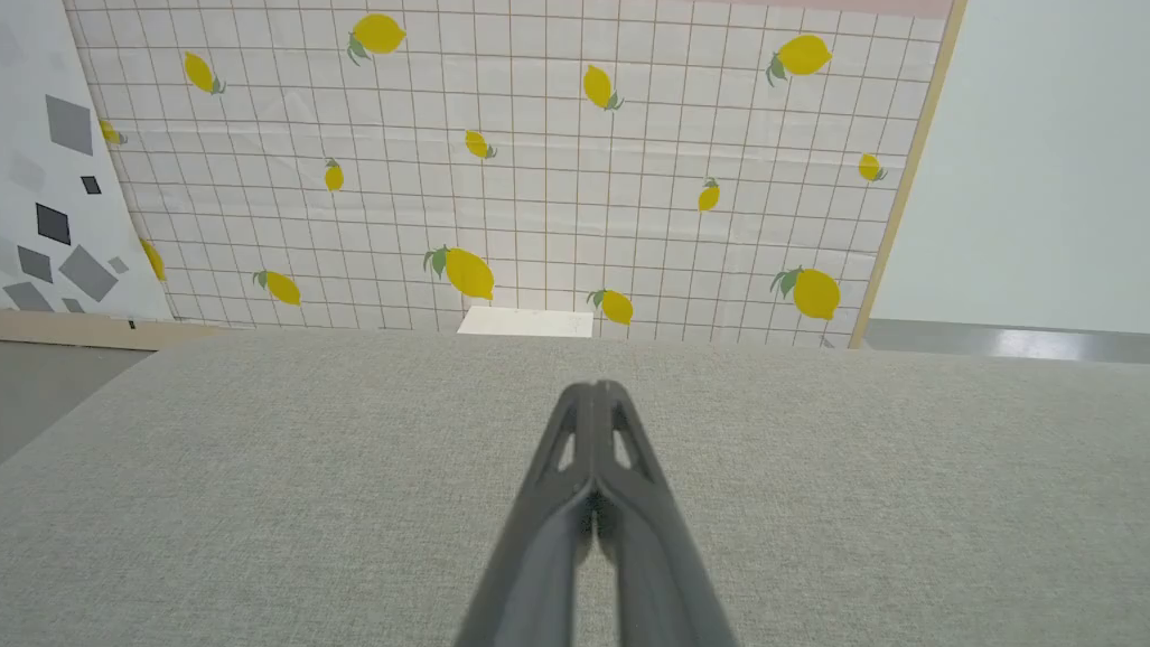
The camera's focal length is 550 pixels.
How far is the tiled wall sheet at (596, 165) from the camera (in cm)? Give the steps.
Physical span ≈ 121.7 cm
Opposite edges: (114, 150), (900, 176)
Span in the image = √((900 − 114)² + (176 − 150)²) = 786 px
Distance from the camera = focal length × physical span / span in the image = 550 × 121.7 / 786 = 85.2 cm
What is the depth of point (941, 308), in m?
1.098
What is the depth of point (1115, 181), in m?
0.954
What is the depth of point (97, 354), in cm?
103.9
